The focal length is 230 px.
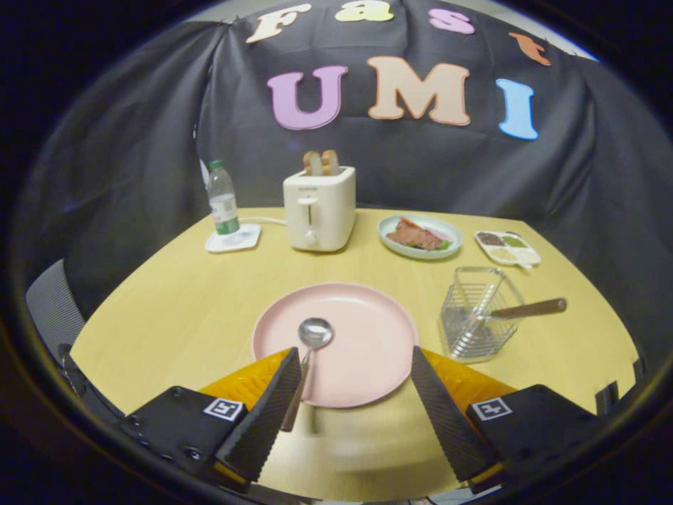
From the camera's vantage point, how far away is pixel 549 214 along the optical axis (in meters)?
0.62

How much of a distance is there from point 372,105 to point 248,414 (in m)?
0.85

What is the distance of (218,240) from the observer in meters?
0.53

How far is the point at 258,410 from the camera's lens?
0.07m

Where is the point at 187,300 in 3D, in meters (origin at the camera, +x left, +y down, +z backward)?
(0.276, 0.095, -0.355)

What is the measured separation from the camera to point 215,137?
737mm

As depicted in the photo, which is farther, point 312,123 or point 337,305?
point 312,123

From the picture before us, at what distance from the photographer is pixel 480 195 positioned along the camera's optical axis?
0.70m

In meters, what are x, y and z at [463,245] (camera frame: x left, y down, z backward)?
(-0.308, -0.023, -0.507)

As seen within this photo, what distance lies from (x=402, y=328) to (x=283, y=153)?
2.508 feet

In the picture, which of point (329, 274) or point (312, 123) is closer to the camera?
point (329, 274)

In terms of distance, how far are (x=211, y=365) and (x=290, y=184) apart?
37.1 centimetres

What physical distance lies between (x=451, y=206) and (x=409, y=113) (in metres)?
0.41

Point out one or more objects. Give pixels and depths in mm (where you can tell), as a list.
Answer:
- water bottle (223,201)
- wire cutlery holder (473,315)
- grey chair (53,309)
- pink plate (359,329): 296 mm
- fork (522,309): 158 mm
- small divided tray (507,247): 460 mm

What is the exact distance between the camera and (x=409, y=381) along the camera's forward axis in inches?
8.53

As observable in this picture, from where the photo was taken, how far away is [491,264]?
16.82 inches

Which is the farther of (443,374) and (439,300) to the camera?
(439,300)

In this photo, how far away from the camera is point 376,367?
23.8cm
